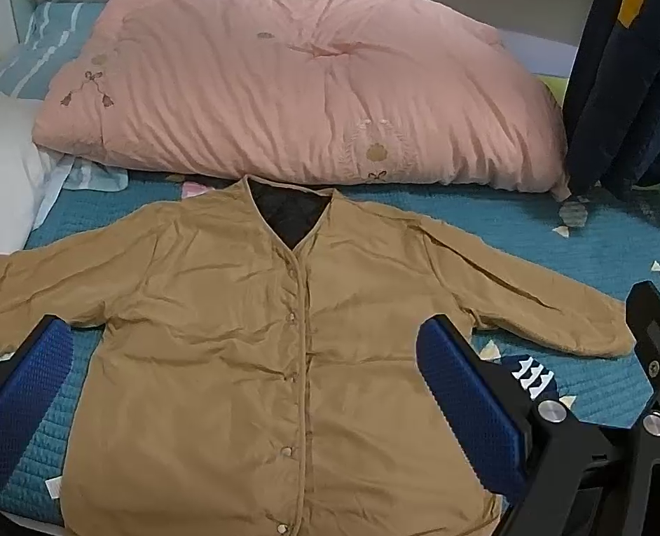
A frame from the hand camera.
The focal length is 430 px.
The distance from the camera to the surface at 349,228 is 26 inches.
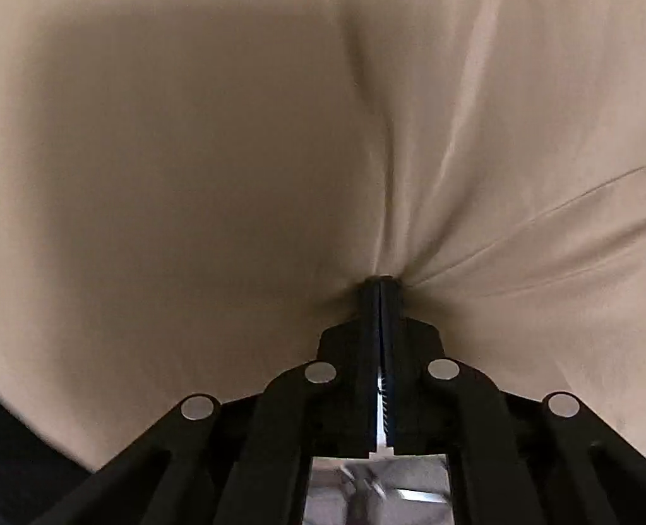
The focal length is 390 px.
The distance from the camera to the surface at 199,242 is 5 inches.
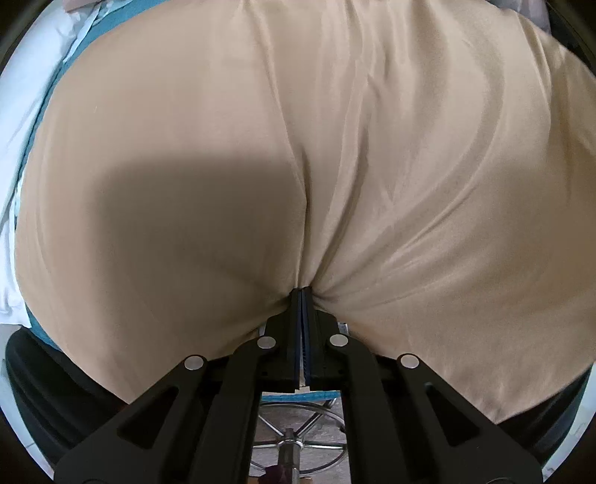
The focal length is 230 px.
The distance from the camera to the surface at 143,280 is 5 inches.
